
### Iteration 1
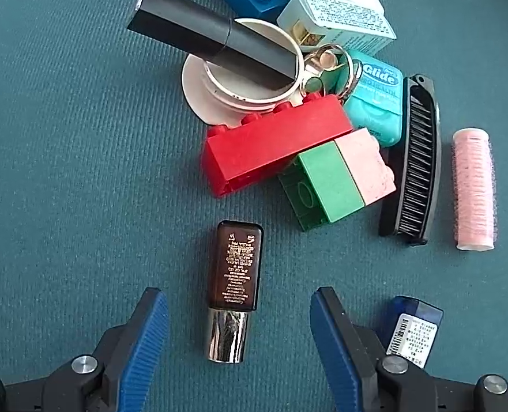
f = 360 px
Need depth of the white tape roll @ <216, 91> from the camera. 153 mm.

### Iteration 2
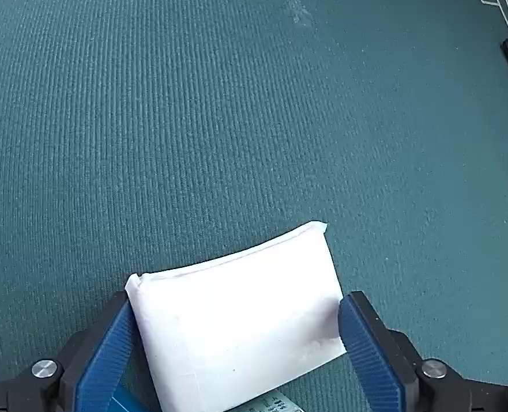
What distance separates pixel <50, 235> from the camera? 117 mm.
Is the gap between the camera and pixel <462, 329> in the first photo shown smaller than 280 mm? Yes.

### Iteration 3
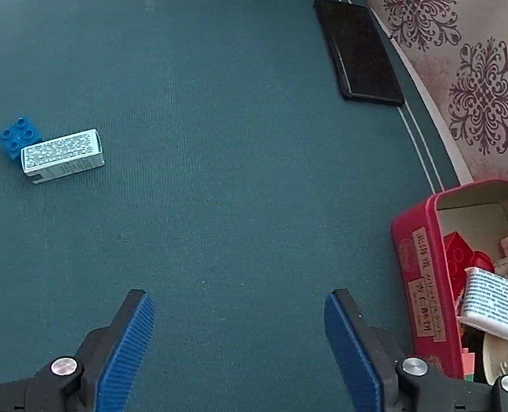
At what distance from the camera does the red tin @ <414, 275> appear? 263 mm.
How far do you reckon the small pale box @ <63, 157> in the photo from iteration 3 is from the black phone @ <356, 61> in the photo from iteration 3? 309 mm.
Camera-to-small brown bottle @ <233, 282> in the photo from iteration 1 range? 137 mm.

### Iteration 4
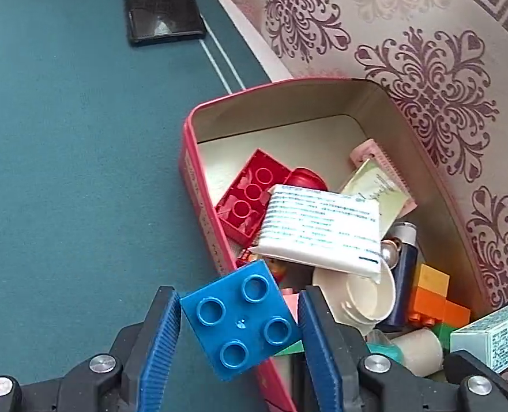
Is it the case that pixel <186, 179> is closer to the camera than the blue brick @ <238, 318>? No.
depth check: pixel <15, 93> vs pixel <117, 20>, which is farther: Pixel <117, 20>.
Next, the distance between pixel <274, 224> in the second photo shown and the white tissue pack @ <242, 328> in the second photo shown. 47 mm.
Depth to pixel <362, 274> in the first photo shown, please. 169 mm.
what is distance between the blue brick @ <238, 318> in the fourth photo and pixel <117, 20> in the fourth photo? 338 mm.
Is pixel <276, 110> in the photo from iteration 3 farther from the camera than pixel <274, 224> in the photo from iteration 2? Yes.
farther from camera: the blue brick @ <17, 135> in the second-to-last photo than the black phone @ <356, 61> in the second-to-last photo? No.
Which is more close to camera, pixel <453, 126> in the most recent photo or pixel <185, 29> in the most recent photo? Pixel <453, 126> in the most recent photo.
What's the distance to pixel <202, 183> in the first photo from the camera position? 161 mm.
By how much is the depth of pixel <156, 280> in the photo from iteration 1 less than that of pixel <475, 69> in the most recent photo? 54 mm.
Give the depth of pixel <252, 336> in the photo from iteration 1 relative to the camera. 153 mm.
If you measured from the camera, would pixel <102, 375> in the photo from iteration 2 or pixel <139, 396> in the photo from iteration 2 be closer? Pixel <102, 375> in the photo from iteration 2.
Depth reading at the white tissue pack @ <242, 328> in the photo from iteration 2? 106 mm.
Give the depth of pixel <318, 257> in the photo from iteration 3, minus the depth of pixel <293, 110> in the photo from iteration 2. 120 mm.
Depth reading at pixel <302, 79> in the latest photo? 253 mm.
